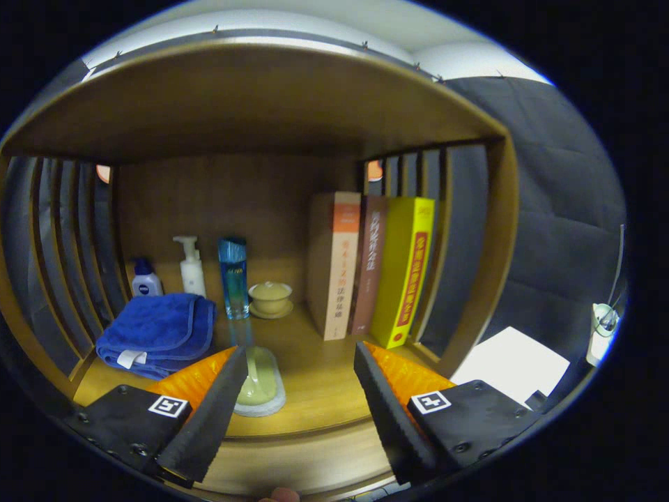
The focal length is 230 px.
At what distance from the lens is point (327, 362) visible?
0.308 m

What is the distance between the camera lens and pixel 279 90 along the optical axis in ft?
0.521

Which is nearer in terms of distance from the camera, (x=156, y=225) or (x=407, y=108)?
(x=407, y=108)

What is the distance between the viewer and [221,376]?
0.296 ft

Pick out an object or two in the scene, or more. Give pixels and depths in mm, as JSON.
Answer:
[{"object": "towel", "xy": [159, 333], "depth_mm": 221}, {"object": "worktop", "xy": [326, 380], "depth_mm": 267}, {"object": "soap dish", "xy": [262, 380], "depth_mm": 210}]

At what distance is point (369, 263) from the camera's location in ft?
1.177

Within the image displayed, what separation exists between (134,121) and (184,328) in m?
0.318

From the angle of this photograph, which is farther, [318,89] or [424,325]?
[424,325]

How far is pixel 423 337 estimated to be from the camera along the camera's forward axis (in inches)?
14.01

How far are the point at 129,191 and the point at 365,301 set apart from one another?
1.744ft

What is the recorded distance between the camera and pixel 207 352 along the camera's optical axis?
0.243 meters

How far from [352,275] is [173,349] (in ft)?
0.939

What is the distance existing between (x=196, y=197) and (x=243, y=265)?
187 millimetres

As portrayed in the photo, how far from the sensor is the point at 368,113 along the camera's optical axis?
220 mm

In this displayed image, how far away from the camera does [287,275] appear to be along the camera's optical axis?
49.3 cm

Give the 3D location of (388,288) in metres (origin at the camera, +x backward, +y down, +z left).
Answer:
(-0.354, 0.068, -0.088)

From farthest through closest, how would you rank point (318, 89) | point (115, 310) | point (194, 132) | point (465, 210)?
point (465, 210) → point (115, 310) → point (194, 132) → point (318, 89)

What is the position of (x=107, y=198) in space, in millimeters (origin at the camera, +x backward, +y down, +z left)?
(-265, -130, 431)
